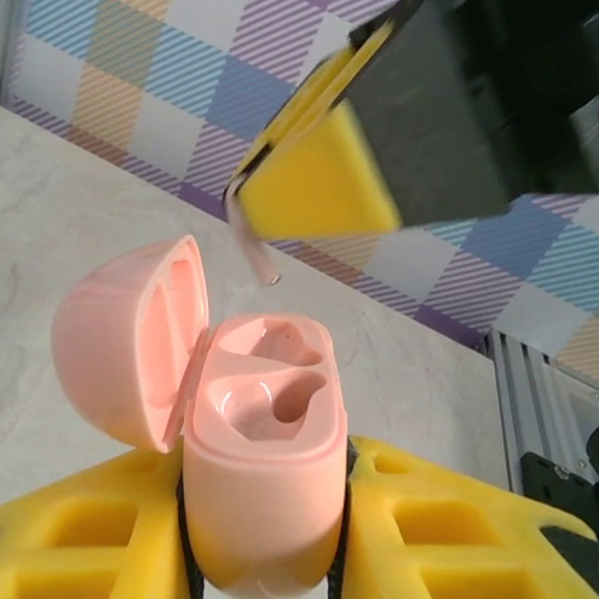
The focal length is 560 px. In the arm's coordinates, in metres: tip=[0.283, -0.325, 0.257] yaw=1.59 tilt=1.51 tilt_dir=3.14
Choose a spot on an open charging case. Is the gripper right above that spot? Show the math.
Open charging case: pixel (265, 414)
Spot straight below the gripper: (266, 470)
Gap right in the image ≈ -0.007 m
Gap up in the image ≈ -0.006 m (measured in the arm's xy plane; from this camera angle, the point appears above the landing spot)
Image right, in the arm's axes = (cos(yaw), sin(yaw)) = (cos(1.59), sin(1.59)) = (-0.019, 1.000)
Image up, in the arm's axes = (-sin(yaw), cos(yaw)) = (-1.000, -0.019)
Move = gap right · image right + gap up · image up = -0.007 · (-0.019, 1.000) + (-0.006) · (-1.000, -0.019) = (0.006, -0.007) m
Goal = tip + move = (0.283, -0.325) + (0.006, -0.007) = (0.289, -0.332) m
Length of the move = √(0.006² + (-0.007)²) = 0.009 m
Lined up (within 0.02 m)? 0.009 < 0.02, so yes
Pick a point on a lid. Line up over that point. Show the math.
Lid: pixel (120, 342)
Spot straight below the gripper: (266, 470)
Gap right in the image ≈ -0.028 m
Gap up in the image ≈ -0.013 m (measured in the arm's xy plane; from this camera angle, the point appears above the landing spot)
Image right, in the arm's axes = (cos(yaw), sin(yaw)) = (cos(1.59), sin(1.59)) = (-0.019, 1.000)
Image up, in the arm's axes = (-sin(yaw), cos(yaw)) = (-1.000, -0.019)
Move = gap right · image right + gap up · image up = -0.028 · (-0.019, 1.000) + (-0.013) · (-1.000, -0.019) = (0.014, -0.028) m
Goal = tip + move = (0.283, -0.325) + (0.014, -0.028) = (0.297, -0.353) m
Length of the move = √(0.014² + (-0.028)²) = 0.031 m
Lined up already (within 0.02 m)? 0.031 ≥ 0.02, so no
